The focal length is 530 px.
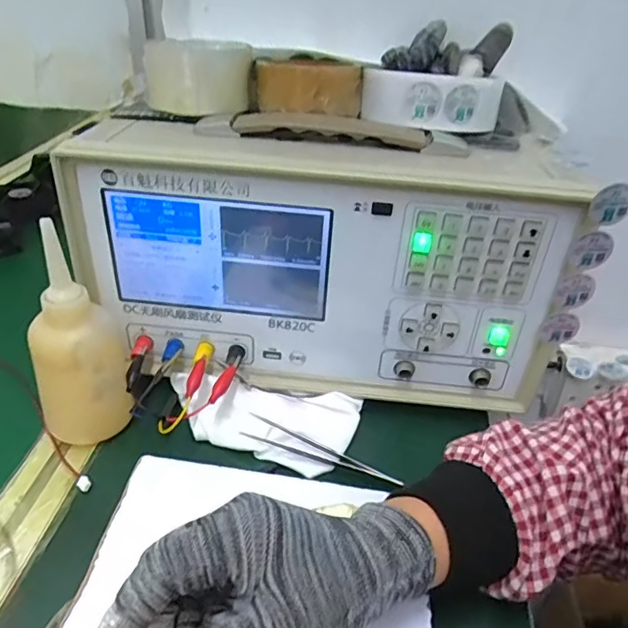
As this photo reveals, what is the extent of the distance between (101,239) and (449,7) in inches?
12.68

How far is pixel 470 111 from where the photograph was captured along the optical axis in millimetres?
385

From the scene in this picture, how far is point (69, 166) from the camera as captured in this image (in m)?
0.350

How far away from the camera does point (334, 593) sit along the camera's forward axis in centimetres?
23.6

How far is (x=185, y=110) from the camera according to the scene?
0.395 m

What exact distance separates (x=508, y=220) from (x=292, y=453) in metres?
0.220

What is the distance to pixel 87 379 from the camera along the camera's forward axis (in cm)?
36.3

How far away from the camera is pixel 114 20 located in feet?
1.533

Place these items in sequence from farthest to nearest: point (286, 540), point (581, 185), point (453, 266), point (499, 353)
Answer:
1. point (499, 353)
2. point (453, 266)
3. point (581, 185)
4. point (286, 540)

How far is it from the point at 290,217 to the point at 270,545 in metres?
0.209

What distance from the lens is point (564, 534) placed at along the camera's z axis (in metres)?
0.297

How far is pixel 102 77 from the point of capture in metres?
0.508

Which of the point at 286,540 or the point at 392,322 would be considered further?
the point at 392,322

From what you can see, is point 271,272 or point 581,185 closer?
point 581,185

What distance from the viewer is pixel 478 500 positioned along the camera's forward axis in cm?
38.0

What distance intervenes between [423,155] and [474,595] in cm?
30.8

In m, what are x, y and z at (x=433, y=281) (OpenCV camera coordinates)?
(0.083, -0.022, 0.371)

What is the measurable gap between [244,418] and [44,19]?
1.325 ft

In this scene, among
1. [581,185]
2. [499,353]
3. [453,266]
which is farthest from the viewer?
[499,353]

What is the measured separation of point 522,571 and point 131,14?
509 millimetres

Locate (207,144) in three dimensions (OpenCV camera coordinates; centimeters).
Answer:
(-7.3, -11.7, 36.6)

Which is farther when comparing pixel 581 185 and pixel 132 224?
pixel 132 224

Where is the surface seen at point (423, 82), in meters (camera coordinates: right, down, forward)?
(0.078, -0.164, 0.378)
